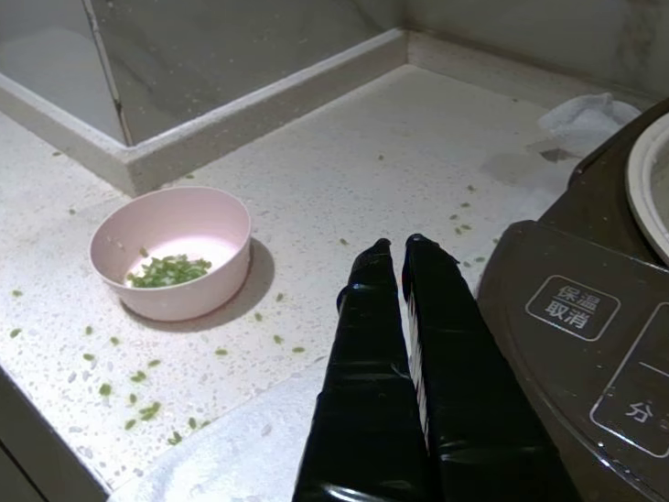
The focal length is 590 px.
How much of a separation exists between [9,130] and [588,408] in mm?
688

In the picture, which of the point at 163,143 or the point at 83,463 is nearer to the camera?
the point at 83,463

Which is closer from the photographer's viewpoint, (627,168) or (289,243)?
(627,168)

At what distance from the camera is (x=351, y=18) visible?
2.259 feet

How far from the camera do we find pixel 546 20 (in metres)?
0.636

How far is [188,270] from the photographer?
460 millimetres

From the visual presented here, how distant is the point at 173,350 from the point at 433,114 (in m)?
0.404

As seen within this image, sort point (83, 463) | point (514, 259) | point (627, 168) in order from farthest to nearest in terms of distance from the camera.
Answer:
point (83, 463)
point (627, 168)
point (514, 259)

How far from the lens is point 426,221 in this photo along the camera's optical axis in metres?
0.511

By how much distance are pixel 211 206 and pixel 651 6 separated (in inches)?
17.96

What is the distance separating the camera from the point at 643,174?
26.6 centimetres

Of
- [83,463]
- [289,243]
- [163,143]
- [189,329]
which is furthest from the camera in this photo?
[163,143]

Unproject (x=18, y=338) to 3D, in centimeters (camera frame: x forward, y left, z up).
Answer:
(42.5, 22.7, -6.3)

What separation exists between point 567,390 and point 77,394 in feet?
1.105

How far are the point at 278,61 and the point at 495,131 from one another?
241mm

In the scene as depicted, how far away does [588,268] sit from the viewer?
0.565ft

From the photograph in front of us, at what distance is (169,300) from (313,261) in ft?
0.402

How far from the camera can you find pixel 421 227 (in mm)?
504

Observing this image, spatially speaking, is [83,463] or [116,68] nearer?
[83,463]

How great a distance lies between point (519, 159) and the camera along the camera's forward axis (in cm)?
57.9

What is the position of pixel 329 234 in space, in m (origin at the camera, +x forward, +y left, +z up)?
(0.504, 0.005, 0.014)

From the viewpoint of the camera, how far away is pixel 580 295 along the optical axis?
0.543ft

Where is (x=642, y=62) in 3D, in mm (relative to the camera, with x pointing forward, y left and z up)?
(587, -310, 189)
